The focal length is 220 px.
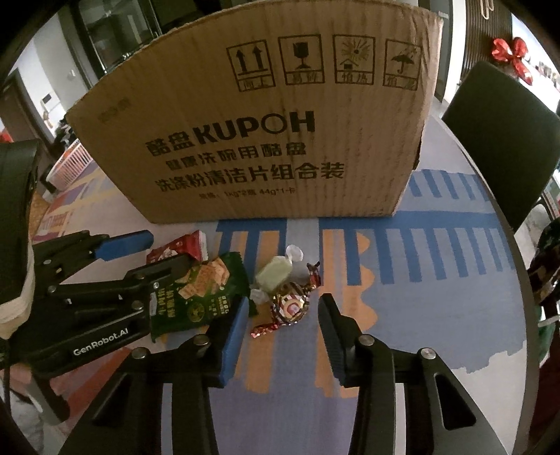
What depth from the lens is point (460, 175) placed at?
169 mm

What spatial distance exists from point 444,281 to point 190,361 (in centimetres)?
16.4

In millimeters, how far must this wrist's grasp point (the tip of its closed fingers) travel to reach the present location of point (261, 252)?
47

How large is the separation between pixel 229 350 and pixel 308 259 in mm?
94

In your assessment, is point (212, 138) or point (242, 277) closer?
point (212, 138)

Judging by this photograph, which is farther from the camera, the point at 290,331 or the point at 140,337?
the point at 290,331

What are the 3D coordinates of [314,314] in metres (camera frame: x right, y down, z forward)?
(0.020, 0.048, 0.133)

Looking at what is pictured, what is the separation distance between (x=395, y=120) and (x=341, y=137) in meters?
0.03

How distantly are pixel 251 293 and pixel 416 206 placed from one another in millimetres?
152

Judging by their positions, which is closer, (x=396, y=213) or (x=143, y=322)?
(x=143, y=322)

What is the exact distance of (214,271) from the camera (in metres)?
0.15

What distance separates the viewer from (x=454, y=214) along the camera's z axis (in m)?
0.15

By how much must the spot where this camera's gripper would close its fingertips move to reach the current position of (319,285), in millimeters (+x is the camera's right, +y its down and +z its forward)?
(21, -10, 1)

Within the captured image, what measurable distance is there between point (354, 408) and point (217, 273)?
13.0 centimetres

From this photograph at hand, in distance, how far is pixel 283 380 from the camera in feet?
0.38

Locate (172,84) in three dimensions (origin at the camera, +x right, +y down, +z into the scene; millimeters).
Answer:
(-52, -74, 72)

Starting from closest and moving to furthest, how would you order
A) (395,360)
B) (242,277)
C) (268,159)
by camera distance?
(395,360) → (268,159) → (242,277)

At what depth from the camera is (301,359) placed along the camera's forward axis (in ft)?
0.39

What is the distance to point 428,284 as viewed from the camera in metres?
0.13

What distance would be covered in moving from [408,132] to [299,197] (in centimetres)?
8.3

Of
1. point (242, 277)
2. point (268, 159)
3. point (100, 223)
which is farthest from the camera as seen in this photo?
point (100, 223)

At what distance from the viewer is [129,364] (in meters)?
0.05

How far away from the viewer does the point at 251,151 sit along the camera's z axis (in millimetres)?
111

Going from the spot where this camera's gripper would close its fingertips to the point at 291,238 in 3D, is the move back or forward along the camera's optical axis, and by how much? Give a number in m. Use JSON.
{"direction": "forward", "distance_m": 0.035}

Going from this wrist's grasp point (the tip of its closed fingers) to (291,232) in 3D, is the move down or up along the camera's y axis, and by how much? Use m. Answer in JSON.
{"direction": "up", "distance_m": 0.043}

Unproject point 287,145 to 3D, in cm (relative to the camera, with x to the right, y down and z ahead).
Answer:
(0.2, -5.1, 10.6)

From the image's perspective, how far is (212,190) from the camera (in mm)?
144
